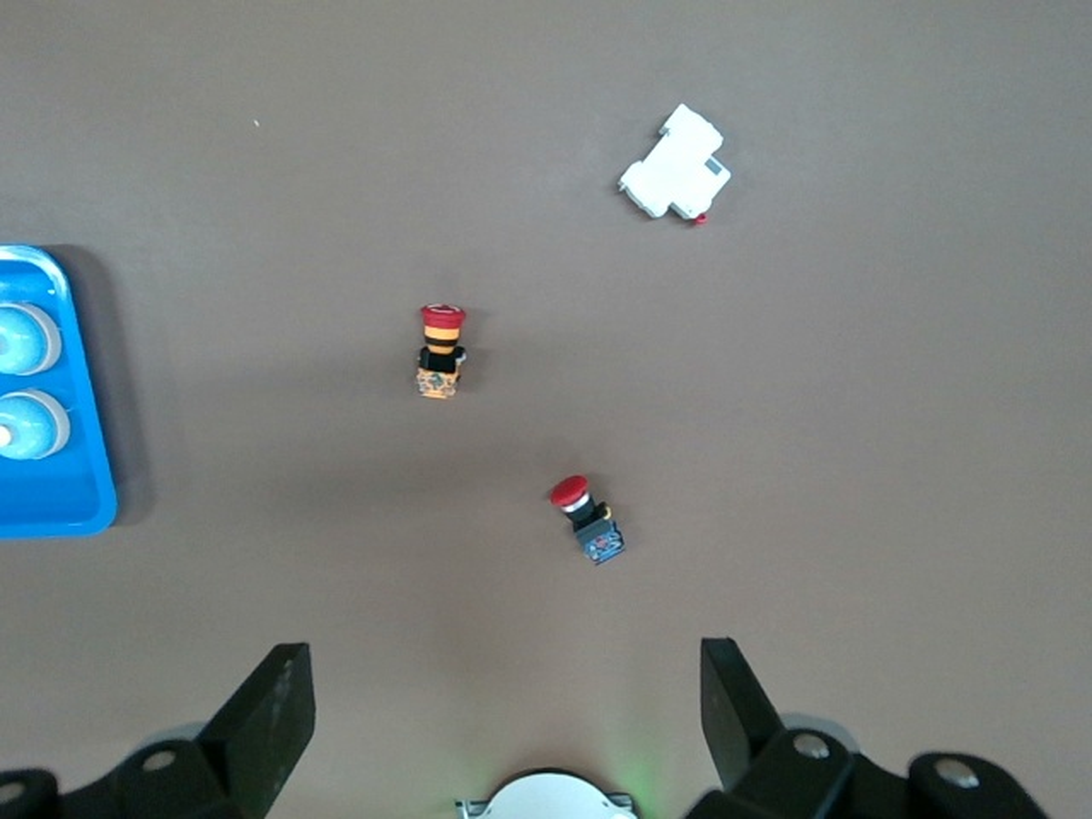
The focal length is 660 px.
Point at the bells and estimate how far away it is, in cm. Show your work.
Pixel: (21, 338)
Opposite edges: (31, 306), (31, 374)
Size in the image = 374 - 306 = 68 px
True size ~ 6.0 cm
Depth = focal length * true size / size in the image = 660 * 6.0 / 68 = 58.2 cm
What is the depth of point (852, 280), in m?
0.568
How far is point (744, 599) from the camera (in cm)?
64.6
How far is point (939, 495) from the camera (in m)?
0.615
